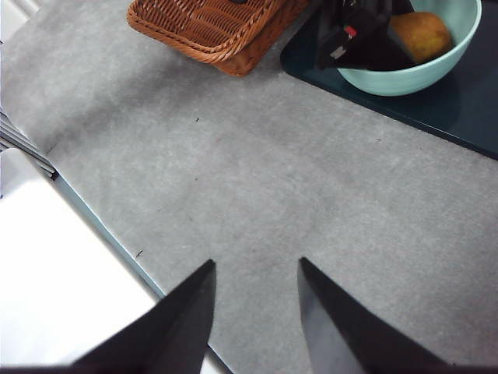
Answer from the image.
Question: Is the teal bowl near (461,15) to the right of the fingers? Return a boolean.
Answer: true

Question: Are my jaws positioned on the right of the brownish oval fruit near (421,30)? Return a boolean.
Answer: false

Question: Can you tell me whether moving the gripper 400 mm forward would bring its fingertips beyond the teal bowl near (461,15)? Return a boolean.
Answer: true

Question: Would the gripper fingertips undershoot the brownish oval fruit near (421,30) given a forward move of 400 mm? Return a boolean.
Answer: false

